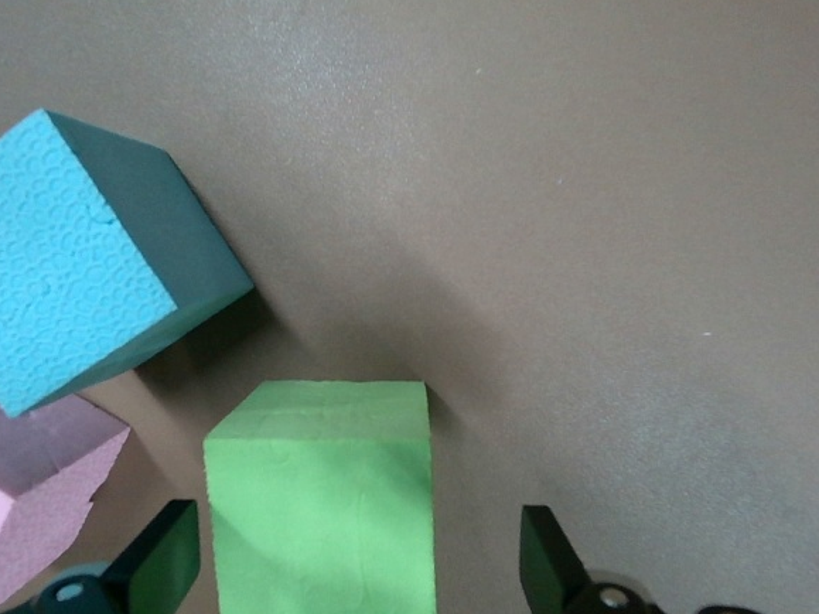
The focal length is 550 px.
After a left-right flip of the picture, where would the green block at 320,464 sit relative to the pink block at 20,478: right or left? left
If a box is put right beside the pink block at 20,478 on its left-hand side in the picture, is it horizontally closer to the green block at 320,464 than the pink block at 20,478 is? no
